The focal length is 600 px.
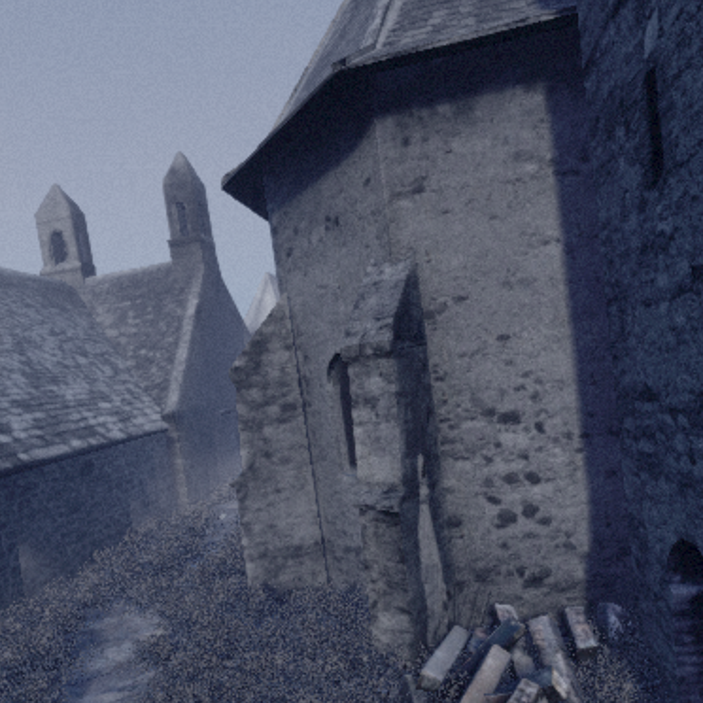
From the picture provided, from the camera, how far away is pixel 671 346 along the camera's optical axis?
520cm

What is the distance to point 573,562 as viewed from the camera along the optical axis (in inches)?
300

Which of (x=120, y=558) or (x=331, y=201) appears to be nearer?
(x=331, y=201)

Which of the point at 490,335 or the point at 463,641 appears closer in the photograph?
the point at 463,641

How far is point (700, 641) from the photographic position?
5.61m

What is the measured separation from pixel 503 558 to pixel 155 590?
6.24 m

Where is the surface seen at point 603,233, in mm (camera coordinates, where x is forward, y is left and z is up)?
(6755, -2608, 1178)

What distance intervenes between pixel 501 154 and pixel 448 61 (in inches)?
50.6

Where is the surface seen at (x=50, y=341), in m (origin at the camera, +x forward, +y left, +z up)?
(17.95, 9.20, 0.25)

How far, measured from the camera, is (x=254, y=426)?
10072 mm

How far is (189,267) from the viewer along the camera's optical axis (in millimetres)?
24014

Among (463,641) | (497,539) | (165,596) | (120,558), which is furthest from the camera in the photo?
(120,558)

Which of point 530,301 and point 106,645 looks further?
point 106,645

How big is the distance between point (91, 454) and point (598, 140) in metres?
12.2

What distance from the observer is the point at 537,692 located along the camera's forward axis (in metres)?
5.28

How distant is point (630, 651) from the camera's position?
21.5 feet

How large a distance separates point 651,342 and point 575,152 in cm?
306

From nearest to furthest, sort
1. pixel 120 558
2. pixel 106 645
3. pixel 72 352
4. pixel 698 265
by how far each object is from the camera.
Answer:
1. pixel 698 265
2. pixel 106 645
3. pixel 120 558
4. pixel 72 352

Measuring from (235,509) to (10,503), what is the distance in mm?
7819

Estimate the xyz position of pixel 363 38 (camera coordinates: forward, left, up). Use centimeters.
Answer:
(847, -11, 397)

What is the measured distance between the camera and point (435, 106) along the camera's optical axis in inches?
312

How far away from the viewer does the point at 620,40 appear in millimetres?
5808

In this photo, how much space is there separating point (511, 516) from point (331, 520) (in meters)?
3.39
